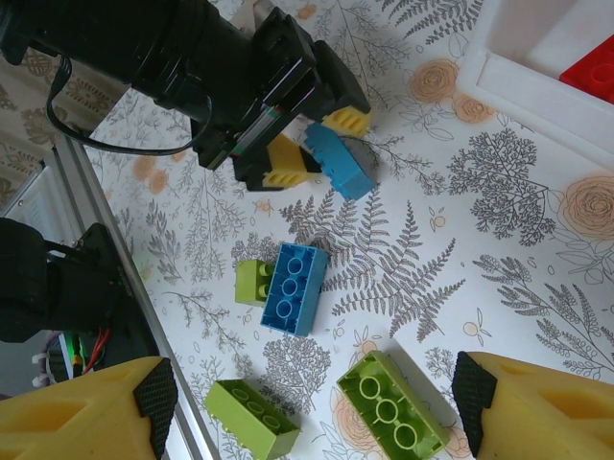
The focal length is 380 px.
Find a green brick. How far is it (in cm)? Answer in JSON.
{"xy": [254, 273], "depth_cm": 28.0}
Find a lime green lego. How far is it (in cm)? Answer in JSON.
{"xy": [263, 430], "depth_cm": 24.0}
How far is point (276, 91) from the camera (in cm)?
20.0
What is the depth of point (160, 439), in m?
0.086
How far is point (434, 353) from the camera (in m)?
0.236
